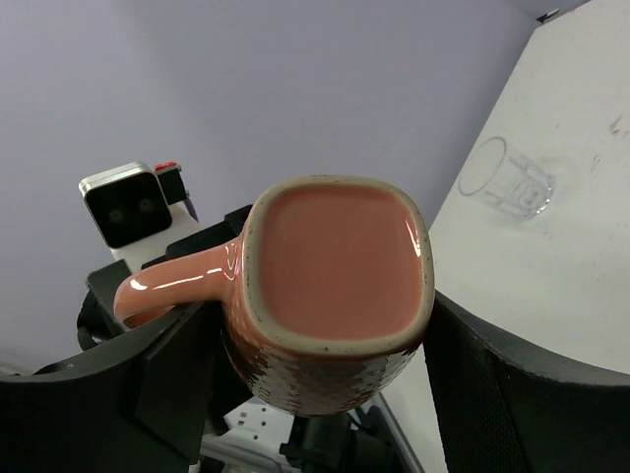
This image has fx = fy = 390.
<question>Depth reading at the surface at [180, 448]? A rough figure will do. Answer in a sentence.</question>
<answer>Along the camera's viewing axis, the surface at [180, 448] is 10 centimeters out.</answer>
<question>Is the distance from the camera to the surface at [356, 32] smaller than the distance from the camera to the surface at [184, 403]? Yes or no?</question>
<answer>no</answer>
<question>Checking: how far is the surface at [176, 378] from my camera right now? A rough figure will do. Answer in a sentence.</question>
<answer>The surface at [176, 378] sits 10 centimeters from the camera.</answer>
